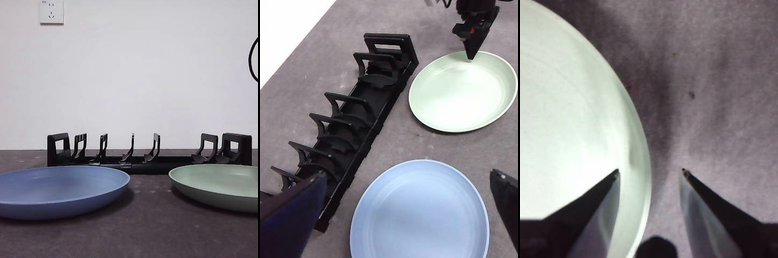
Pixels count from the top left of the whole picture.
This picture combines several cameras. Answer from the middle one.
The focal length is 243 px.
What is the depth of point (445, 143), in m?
0.428
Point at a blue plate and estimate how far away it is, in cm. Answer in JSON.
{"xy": [421, 209], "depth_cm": 37.1}
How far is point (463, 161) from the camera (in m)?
0.399
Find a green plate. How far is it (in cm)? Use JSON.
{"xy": [463, 92], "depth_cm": 47.5}
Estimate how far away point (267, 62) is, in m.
0.699
